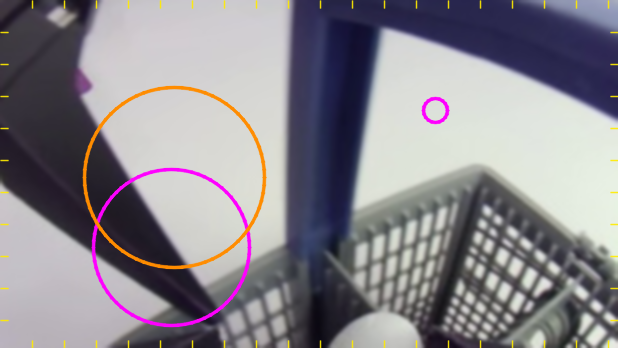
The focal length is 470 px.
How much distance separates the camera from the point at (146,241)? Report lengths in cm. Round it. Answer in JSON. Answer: {"value_cm": 11}
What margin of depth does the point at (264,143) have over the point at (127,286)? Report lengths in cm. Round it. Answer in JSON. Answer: {"value_cm": 11}
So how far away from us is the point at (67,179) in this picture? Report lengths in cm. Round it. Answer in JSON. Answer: {"value_cm": 10}
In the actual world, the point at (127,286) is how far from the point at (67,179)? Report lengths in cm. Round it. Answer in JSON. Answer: {"value_cm": 21}
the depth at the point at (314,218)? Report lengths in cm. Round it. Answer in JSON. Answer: {"value_cm": 13}
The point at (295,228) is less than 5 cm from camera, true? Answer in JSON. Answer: {"value": false}
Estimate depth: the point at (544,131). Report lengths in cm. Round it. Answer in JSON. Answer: {"value_cm": 40}
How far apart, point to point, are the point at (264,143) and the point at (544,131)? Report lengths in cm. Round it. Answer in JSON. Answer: {"value_cm": 25}
